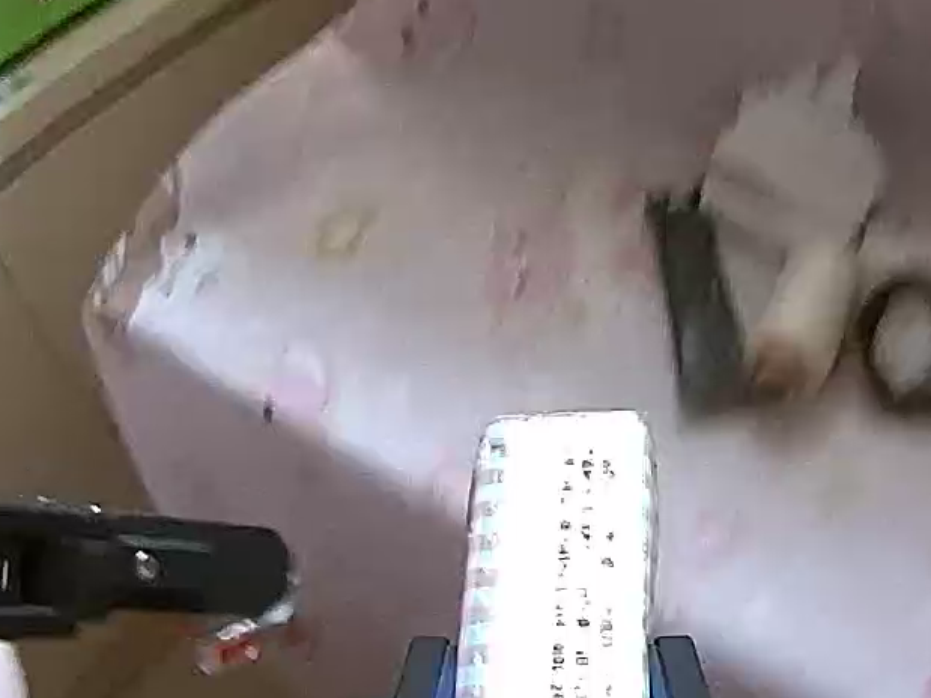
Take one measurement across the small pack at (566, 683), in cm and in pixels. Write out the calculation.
True span ≈ 2.4 cm
Opposite edges: (456, 678), (648, 688)
Span in pixels = √((648 − 456)² + (688 − 678)²) = 192 px
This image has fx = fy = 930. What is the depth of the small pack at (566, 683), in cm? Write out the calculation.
Distance from the camera = focal length × true span / span in pixels = 930 × 2.4 / 192 = 11.6 cm
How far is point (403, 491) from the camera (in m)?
0.252
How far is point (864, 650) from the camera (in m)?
0.200
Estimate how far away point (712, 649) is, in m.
0.208
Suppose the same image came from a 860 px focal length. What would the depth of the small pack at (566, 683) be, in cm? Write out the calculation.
Distance from the camera = focal length × true span / span in pixels = 860 × 2.4 / 192 = 10.8 cm
